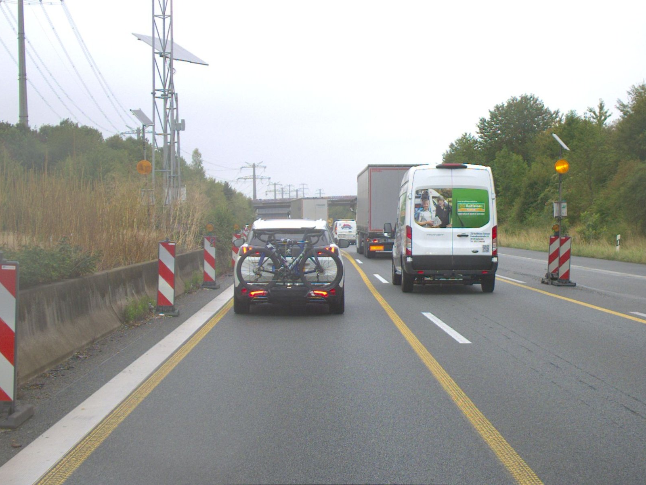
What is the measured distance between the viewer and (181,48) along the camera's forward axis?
37.8m

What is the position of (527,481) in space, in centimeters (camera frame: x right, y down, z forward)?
(121, 140, 818)

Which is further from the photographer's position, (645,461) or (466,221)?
(466,221)

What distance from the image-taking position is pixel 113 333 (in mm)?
17502

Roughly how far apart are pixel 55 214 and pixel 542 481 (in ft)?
36.8

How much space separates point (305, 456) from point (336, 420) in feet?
5.54

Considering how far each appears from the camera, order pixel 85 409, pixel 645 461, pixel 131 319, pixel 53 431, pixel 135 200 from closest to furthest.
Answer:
pixel 645 461 → pixel 53 431 → pixel 85 409 → pixel 131 319 → pixel 135 200

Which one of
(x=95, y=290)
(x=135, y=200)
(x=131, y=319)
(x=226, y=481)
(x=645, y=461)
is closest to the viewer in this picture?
(x=226, y=481)

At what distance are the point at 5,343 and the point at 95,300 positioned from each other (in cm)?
719

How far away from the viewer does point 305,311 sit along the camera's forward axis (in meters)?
21.1

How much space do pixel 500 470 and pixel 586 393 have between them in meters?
4.11

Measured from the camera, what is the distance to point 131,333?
60.8 ft

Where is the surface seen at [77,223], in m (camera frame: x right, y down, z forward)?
(-3.63, -0.27, 20.52)

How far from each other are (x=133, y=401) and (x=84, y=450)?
7.71 feet

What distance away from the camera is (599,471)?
8.48 meters

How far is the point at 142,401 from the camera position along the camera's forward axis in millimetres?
11689

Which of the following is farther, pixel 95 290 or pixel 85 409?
pixel 95 290

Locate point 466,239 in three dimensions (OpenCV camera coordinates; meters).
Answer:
(2.99, -0.07, 28.77)

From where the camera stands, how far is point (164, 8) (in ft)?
124

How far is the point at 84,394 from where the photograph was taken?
12.2m

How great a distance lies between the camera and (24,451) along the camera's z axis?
9.14m

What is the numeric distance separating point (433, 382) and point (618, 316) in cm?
992
